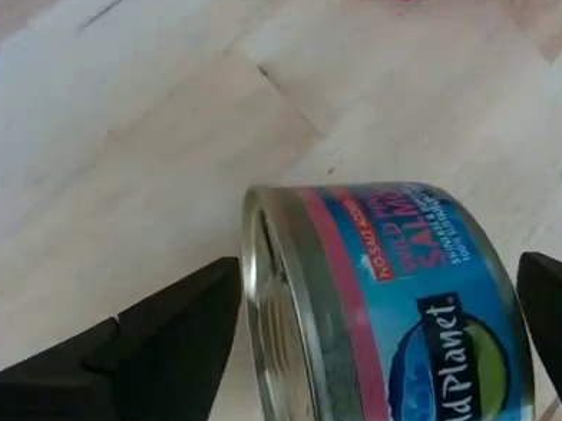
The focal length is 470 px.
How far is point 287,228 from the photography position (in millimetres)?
88

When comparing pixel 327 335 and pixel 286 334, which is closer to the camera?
pixel 327 335

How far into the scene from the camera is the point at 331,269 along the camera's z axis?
0.082 m

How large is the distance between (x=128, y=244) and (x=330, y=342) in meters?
0.095

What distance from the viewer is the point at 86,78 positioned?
155 millimetres

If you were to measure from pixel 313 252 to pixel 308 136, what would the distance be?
8.5 centimetres

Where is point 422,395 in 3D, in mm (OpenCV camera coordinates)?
(24, 31, 76)

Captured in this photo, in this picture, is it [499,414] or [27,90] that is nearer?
[499,414]

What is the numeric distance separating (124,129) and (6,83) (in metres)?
0.036

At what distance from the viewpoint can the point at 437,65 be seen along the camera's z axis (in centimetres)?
17.1

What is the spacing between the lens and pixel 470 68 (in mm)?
172

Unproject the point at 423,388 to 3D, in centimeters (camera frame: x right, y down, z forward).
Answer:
(2.4, 3.0, 7.6)

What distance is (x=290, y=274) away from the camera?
0.267 feet

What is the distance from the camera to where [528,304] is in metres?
0.102

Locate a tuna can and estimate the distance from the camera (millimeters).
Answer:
(390, 327), 78 millimeters

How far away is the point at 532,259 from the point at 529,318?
0.044 ft

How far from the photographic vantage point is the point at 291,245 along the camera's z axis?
85mm

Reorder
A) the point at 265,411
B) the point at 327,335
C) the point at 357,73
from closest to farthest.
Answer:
1. the point at 327,335
2. the point at 265,411
3. the point at 357,73
